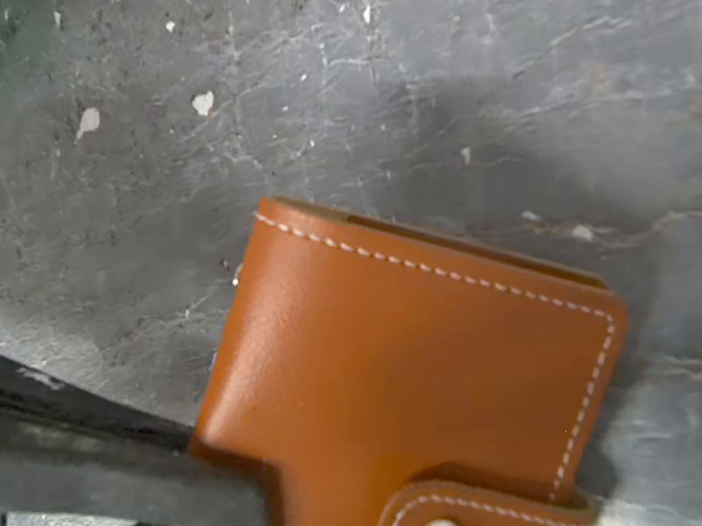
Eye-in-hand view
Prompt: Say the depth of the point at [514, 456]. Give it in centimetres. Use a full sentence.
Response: Looking through the camera, the point at [514, 456] is about 13.2 centimetres away.

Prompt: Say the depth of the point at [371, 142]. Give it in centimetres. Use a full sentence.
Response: Looking through the camera, the point at [371, 142] is about 17.5 centimetres away.

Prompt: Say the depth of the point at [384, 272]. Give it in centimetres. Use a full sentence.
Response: Looking through the camera, the point at [384, 272] is about 12.3 centimetres away.

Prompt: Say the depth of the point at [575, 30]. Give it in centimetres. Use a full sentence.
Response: Looking through the camera, the point at [575, 30] is about 14.9 centimetres away.

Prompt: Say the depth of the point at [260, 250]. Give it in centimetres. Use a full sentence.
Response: Looking through the camera, the point at [260, 250] is about 12.5 centimetres away.

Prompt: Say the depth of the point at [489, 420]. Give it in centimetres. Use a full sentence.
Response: Looking through the camera, the point at [489, 420] is about 13.1 centimetres away.

